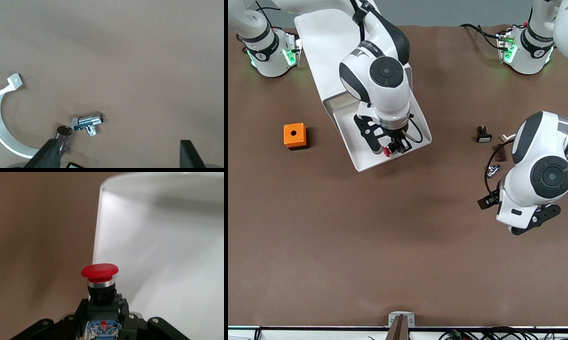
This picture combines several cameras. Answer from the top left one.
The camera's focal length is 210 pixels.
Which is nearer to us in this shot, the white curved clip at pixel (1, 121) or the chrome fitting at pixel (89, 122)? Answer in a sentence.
The chrome fitting is the nearer one.
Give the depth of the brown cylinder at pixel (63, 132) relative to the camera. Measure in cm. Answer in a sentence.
The depth is 41.6 centimeters.
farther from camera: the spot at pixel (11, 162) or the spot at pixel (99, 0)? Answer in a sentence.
It's the spot at pixel (11, 162).
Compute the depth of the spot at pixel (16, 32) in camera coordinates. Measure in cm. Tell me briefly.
Close to 38.9 centimeters.
